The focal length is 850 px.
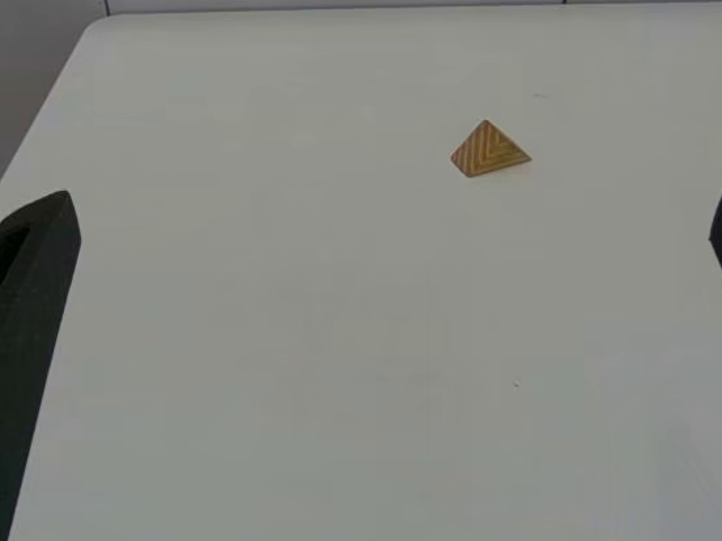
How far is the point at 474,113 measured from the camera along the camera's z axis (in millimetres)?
599

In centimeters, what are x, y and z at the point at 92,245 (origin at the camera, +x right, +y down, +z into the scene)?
(-15.9, -1.5, 49.5)

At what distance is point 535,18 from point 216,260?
381mm

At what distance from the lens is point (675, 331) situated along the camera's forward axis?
0.440 metres

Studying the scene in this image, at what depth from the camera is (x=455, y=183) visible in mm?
537

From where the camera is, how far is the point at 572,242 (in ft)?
1.622

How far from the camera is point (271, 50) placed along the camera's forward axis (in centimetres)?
67.2

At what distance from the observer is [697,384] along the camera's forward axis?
41.4cm

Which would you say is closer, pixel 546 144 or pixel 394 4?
pixel 546 144

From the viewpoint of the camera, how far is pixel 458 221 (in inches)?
19.98

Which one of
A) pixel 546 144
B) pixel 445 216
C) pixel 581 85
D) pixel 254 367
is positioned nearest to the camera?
pixel 254 367

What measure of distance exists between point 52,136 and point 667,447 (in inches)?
17.28

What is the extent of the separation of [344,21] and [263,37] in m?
0.071

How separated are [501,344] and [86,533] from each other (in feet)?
0.709

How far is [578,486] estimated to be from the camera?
14.62 inches

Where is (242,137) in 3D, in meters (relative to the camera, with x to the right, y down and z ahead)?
(-0.082, -0.091, 0.578)

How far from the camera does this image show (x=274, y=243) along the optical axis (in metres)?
0.494

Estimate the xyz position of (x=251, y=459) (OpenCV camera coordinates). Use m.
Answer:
(-0.050, 0.085, 0.383)

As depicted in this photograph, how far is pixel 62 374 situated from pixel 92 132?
0.742ft

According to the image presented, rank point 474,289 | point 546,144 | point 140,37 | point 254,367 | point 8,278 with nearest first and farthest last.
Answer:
1. point 8,278
2. point 254,367
3. point 474,289
4. point 546,144
5. point 140,37

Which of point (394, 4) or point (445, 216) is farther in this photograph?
point (394, 4)

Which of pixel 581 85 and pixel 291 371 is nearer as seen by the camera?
pixel 291 371

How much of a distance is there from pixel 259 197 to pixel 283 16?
25.6cm
